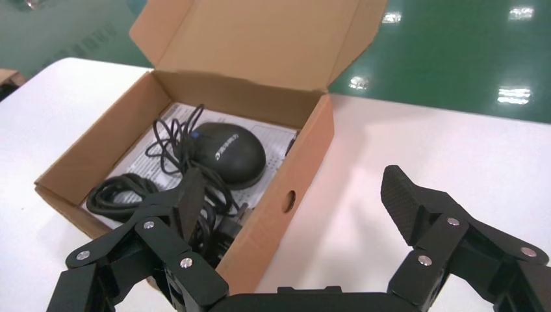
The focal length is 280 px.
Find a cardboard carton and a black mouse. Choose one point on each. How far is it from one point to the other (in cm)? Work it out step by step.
Cardboard carton: pixel (249, 56), depth ≈ 29.8 cm
Black mouse: pixel (230, 152), depth ≈ 26.5 cm
Offset across the image ≈ 10.3 cm
Depth offset = 29.8 - 26.5 = 3.3 cm
Distance = √(offset across the image² + depth offset²) = √(10.3² + 3.3²) = 10.8 cm
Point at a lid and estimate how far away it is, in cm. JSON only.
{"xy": [286, 43], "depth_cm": 28.6}
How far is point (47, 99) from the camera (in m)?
0.524
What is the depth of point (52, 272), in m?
0.302
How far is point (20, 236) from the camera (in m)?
0.346
